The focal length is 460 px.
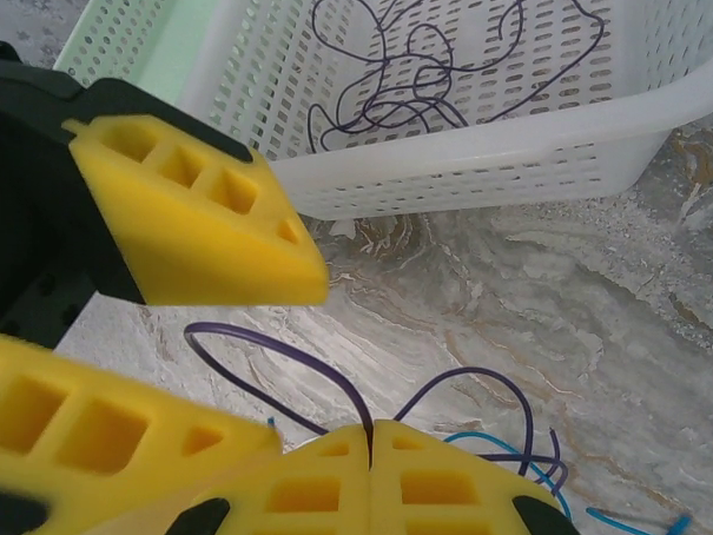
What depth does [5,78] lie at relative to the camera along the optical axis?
3.90 inches

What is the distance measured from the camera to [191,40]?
532mm

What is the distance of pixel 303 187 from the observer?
0.627 feet

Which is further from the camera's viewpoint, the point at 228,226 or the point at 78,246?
the point at 78,246

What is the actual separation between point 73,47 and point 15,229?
0.495 metres

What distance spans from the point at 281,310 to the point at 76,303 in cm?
17.6

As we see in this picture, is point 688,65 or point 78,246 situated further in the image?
point 688,65

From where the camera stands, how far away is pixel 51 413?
0.075 meters

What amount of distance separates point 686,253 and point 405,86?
204 mm

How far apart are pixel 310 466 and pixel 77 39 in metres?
0.585

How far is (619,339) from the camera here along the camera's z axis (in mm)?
202

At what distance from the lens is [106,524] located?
64 mm

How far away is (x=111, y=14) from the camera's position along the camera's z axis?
1.730 ft

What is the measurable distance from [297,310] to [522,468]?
0.531ft

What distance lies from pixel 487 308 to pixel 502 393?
0.145 feet

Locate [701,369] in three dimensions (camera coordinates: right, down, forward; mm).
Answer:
(141, 42, 183)

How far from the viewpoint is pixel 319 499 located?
71 millimetres

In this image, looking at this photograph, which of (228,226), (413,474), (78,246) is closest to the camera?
(413,474)

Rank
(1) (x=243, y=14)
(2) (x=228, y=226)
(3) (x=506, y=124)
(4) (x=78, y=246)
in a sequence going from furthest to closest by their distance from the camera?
(1) (x=243, y=14), (3) (x=506, y=124), (4) (x=78, y=246), (2) (x=228, y=226)

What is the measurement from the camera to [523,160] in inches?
5.71

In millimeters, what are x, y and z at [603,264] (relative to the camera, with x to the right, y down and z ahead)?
(119, -1, 218)

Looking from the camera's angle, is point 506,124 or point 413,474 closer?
point 413,474

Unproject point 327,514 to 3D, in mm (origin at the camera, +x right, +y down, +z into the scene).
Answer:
(-4, 32, 60)
